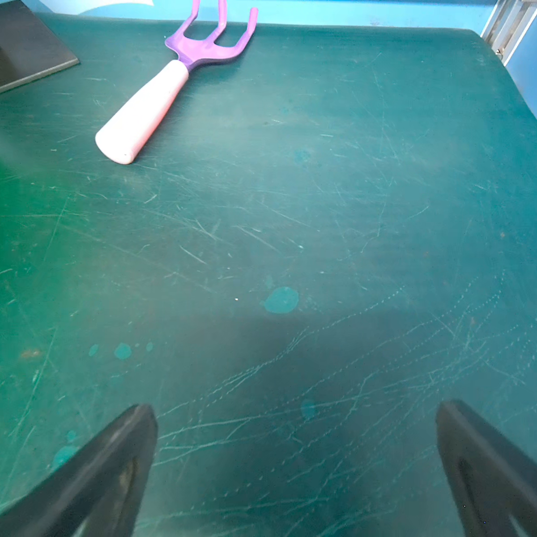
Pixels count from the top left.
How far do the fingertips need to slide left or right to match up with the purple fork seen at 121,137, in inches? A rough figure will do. left by 5 inches
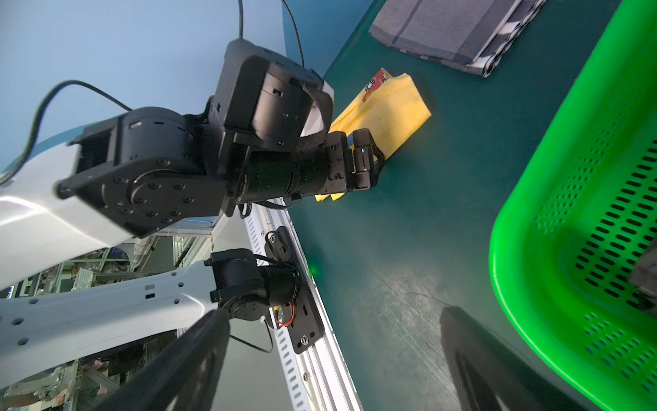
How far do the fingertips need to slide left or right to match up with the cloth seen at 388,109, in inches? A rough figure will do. right by 3 inches
